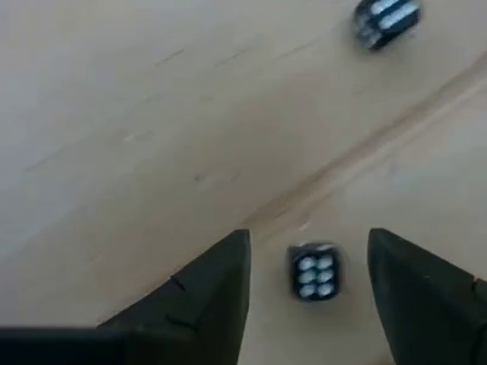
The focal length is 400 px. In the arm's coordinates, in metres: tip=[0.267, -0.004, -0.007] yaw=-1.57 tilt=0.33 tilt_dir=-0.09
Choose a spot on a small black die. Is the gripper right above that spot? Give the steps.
Small black die: pixel (312, 273)
Going straight down, the gripper lands at: (311, 240)
Gap right in the image ≈ 0.000 m
Gap up in the image ≈ -0.008 m
Image right, in the arm's axes = (cos(yaw), sin(yaw)) = (cos(-1.57), sin(-1.57)) = (0.001, -1.000)
Image up, in the arm's axes = (-sin(yaw), cos(yaw)) = (1.000, 0.001)
Move = gap right × image right + gap up × image up = 0.000 × (0.001, -1.000) + (-0.008) × (1.000, 0.001) = (-0.008, 0.000) m
Goal = tip + move = (0.267, -0.004) + (-0.008, 0.000) = (0.259, -0.004) m
Distance to move = √((-0.008)² + 0.000²) = 0.008 m
Lined up (within 0.02 m)? 0.008 < 0.02, so yes
